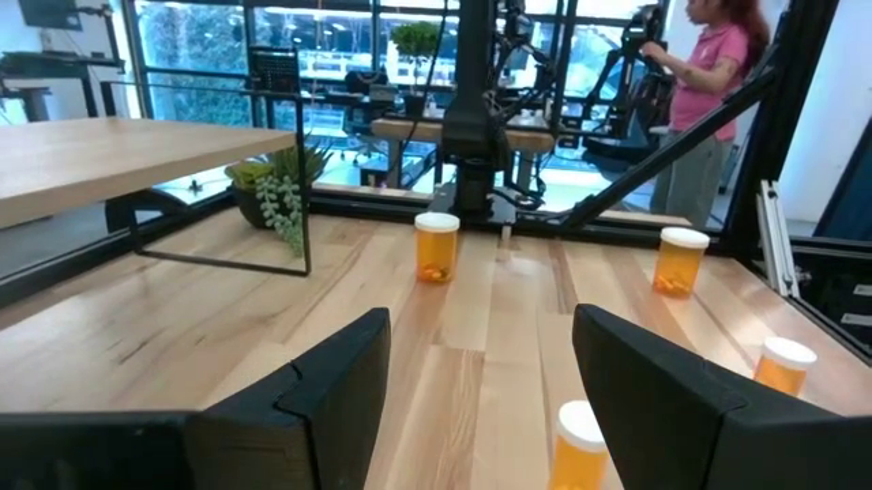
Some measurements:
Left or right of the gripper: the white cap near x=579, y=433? Right.
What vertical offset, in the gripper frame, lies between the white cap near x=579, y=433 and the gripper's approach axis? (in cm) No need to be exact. 9 cm down.
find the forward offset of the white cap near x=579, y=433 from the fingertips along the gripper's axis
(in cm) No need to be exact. 6 cm.
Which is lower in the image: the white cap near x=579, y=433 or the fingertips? The white cap near x=579, y=433.
